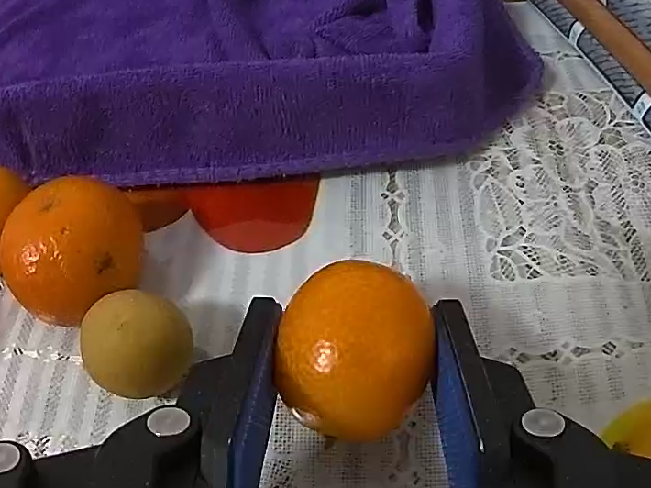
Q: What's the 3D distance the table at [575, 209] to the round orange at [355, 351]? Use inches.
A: 3.5 in.
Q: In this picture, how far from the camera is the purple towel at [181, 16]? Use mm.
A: 229 mm.
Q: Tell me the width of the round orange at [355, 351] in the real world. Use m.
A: 0.030 m.
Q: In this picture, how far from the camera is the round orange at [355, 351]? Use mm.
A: 97 mm.
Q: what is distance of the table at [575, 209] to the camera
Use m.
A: 0.157 m.
